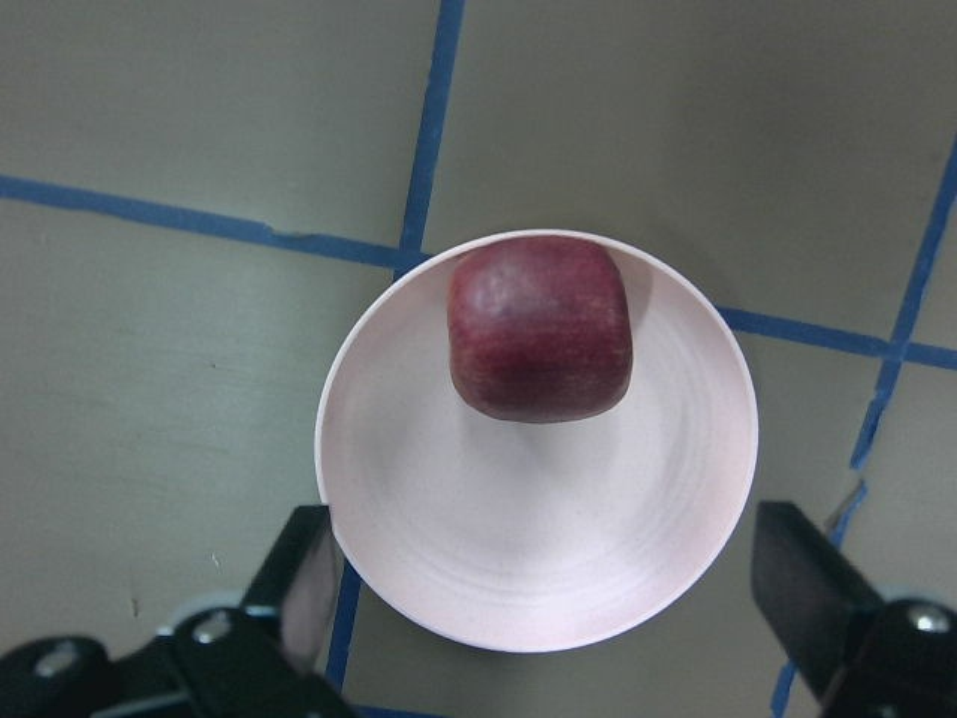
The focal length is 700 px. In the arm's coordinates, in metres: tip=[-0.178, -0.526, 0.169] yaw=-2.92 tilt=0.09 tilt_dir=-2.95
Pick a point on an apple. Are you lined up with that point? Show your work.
Apple: pixel (536, 307)
Going straight down, the gripper lands at: (502, 399)
Error right in the image: about 0.012 m
Error up in the image: about 0.035 m
Image right, in the arm's axes = (cos(yaw), sin(yaw)) = (cos(-2.92), sin(-2.92)) = (-0.976, -0.220)
Image up, in the arm's axes = (-sin(yaw), cos(yaw)) = (0.220, -0.976)
Move = error right * image right + error up * image up = 0.012 * (-0.976, -0.220) + 0.035 * (0.220, -0.976) = (-0.004, -0.037) m
New position = tip + move = (-0.178, -0.526) + (-0.004, -0.037) = (-0.182, -0.563) m
Distance to move = sqrt((-0.004)^2 + (-0.037)^2) = 0.037 m
Lined up (within 0.02 m)? 0.037 >= 0.02, so no
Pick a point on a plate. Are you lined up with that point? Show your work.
Plate: pixel (516, 537)
Going straight down, the gripper lands at: (502, 399)
Error right in the image: about 0.011 m
Error up in the image: about -0.089 m
Image right, in the arm's axes = (cos(yaw), sin(yaw)) = (cos(-2.92), sin(-2.92)) = (-0.976, -0.220)
Image up, in the arm's axes = (-sin(yaw), cos(yaw)) = (0.220, -0.976)
Move = error right * image right + error up * image up = 0.011 * (-0.976, -0.220) + (-0.089) * (0.220, -0.976) = (-0.030, 0.084) m
New position = tip + move = (-0.178, -0.526) + (-0.030, 0.084) = (-0.208, -0.442) m
Distance to move = sqrt((-0.030)^2 + 0.084^2) = 0.089 m
Lined up (within 0.02 m)? 0.089 >= 0.02, so no
